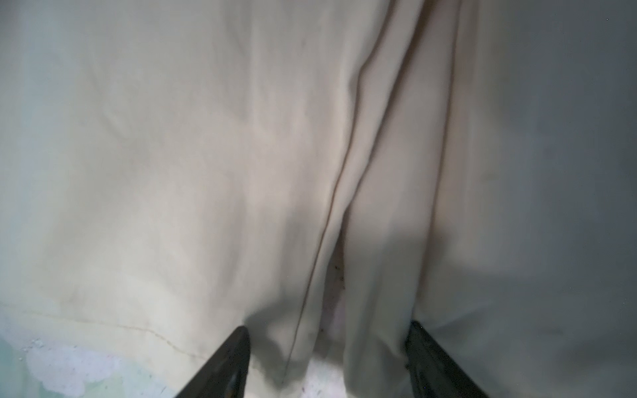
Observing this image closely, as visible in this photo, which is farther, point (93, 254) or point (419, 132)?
point (93, 254)

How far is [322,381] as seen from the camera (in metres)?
0.105

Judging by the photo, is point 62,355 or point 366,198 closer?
point 366,198

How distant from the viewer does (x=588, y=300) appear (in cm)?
8.0

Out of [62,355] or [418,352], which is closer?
[418,352]

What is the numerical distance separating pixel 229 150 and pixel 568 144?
4.72 inches

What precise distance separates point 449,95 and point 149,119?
0.114 metres

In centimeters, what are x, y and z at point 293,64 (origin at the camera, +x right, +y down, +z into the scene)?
(-1.0, -4.7, 8.0)

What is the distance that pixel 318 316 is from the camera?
96 millimetres

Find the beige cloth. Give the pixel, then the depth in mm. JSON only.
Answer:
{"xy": [206, 172], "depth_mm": 89}

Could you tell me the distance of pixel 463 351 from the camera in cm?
8.8

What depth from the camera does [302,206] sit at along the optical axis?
0.288ft

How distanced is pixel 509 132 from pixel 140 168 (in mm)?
141

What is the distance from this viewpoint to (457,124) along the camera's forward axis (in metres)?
0.080

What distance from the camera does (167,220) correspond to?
0.093m

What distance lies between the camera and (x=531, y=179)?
0.079m

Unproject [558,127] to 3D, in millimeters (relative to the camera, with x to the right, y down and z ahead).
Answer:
(80, -25, 76)
